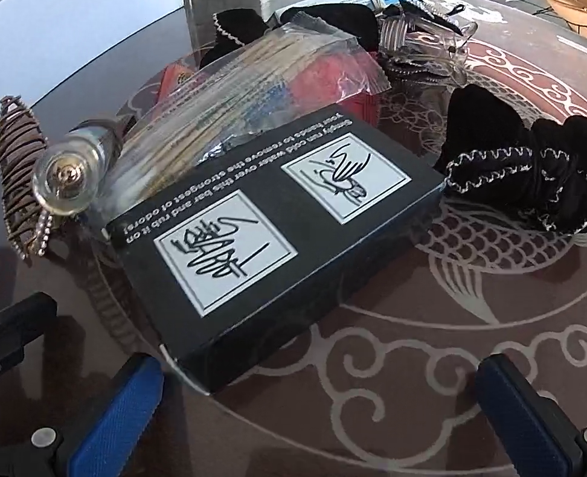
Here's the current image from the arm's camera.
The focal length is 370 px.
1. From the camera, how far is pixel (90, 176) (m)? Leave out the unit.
0.103
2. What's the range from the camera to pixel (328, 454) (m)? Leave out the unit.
0.087
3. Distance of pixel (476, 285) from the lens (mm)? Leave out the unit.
116
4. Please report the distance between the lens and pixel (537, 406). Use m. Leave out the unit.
0.068
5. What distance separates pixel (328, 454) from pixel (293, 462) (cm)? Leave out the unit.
1.0
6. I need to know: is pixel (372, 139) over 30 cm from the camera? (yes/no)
no
